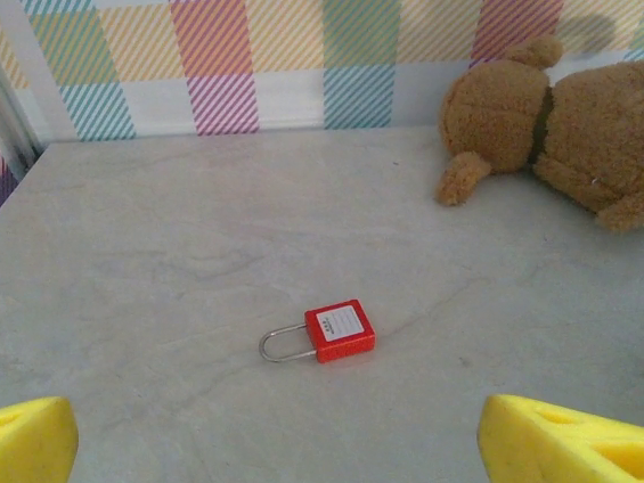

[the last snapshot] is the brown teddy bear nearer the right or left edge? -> right
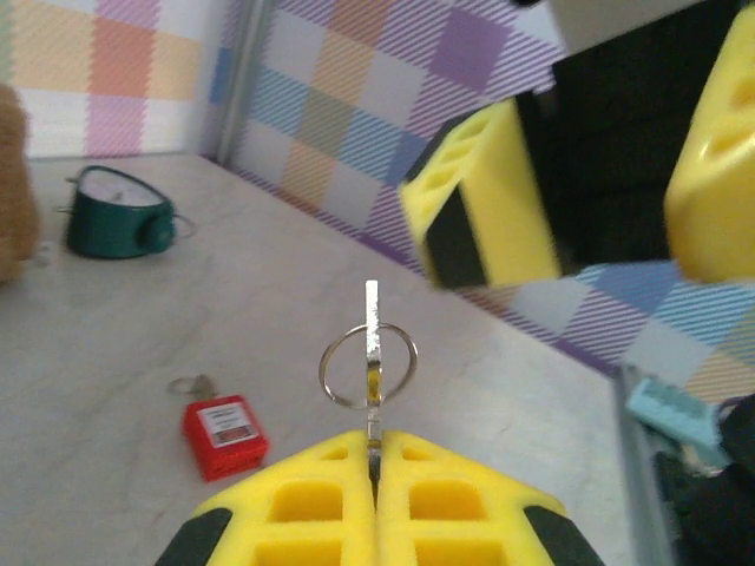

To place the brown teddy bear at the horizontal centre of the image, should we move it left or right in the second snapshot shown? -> right
